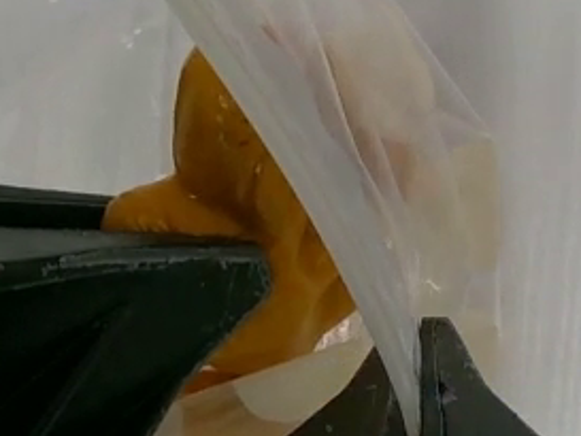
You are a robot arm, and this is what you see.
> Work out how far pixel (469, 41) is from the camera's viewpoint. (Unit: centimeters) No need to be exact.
25 cm
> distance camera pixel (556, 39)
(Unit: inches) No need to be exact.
9 in
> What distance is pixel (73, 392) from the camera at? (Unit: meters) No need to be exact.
0.13 m
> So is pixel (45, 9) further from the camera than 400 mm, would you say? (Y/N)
N
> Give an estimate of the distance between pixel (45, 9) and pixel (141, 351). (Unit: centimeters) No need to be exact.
18 cm
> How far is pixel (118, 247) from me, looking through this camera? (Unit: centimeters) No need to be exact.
14 cm
